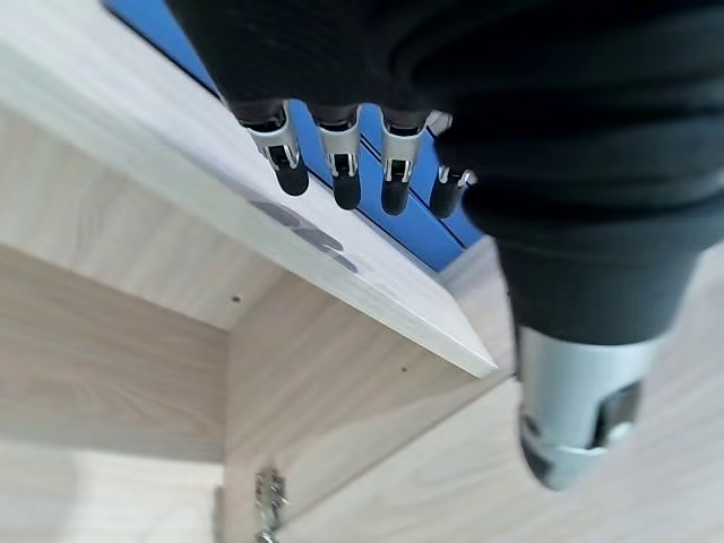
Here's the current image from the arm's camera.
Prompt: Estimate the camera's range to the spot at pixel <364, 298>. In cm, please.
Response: 20.2

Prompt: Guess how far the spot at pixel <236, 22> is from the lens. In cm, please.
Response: 6.3

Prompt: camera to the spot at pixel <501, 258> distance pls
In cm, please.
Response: 7.3

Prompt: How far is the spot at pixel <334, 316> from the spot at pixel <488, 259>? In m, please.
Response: 0.177

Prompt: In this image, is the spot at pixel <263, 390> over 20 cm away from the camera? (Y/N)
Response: Y

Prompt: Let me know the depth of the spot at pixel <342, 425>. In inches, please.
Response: 13.1

